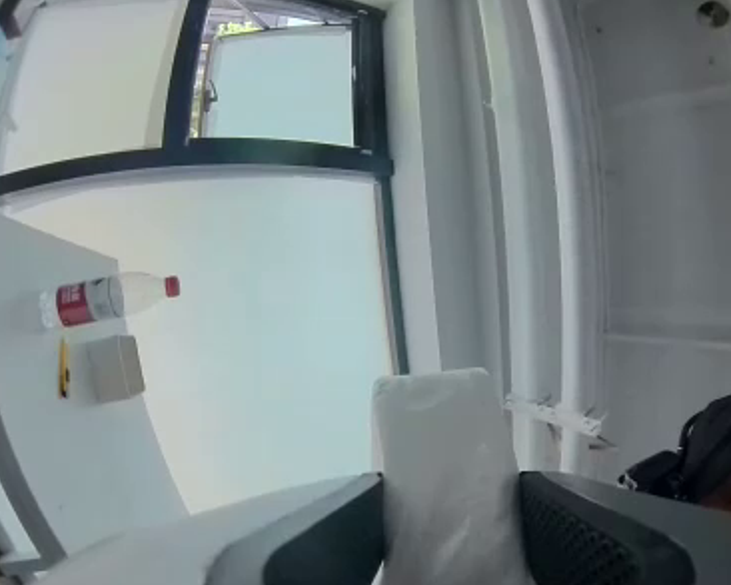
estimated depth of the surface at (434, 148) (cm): 116.3
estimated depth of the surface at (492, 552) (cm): 6.7
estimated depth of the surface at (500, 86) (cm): 96.0
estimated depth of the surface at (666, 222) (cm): 122.3
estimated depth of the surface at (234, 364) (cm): 118.9
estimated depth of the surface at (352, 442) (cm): 138.8
